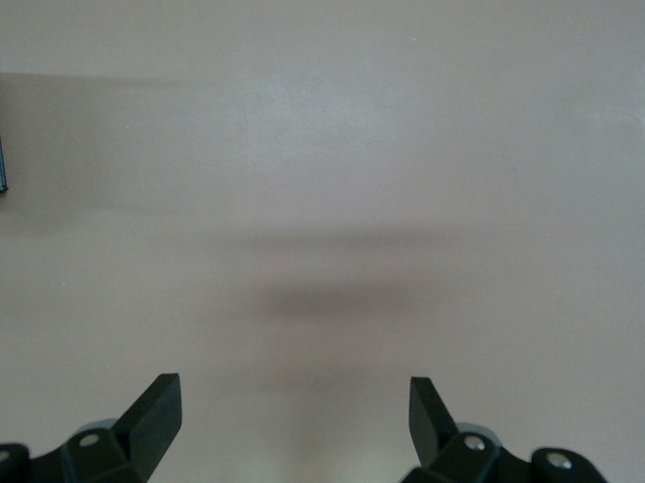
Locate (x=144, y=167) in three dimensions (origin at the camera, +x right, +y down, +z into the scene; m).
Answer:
(-0.249, -0.104, 0.535)

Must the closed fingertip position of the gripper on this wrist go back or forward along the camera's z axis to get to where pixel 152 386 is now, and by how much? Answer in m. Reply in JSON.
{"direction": "back", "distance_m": 0.027}

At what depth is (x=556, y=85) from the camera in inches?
20.76

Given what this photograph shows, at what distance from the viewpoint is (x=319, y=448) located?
2.033 feet

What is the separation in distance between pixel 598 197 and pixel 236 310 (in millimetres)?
550

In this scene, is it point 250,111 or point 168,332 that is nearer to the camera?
point 250,111

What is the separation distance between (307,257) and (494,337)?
311mm

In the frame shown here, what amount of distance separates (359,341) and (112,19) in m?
0.554

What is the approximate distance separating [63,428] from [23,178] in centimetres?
38.4

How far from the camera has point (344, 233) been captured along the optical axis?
55.8 cm

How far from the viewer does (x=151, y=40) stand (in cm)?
50.5

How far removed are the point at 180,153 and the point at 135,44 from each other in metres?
0.149

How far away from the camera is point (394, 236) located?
1.840 feet

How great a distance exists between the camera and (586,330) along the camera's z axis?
594 mm

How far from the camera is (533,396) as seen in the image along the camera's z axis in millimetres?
612

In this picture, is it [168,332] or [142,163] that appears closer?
[142,163]

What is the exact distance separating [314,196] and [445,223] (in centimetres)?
19.2

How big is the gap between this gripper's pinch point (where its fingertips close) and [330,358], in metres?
0.444

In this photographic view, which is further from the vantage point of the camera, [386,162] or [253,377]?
[253,377]

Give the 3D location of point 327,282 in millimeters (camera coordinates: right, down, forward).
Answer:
(3, 57, 570)

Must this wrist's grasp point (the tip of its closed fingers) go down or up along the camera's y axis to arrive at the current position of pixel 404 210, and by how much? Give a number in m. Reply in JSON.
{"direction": "up", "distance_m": 0.106}

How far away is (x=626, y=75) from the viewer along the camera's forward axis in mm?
527

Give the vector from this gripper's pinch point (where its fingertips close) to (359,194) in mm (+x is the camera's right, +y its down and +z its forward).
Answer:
(59, -128, 385)

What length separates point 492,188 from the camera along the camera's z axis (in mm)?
552

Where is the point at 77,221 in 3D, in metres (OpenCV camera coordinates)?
(-0.350, -0.030, 0.546)
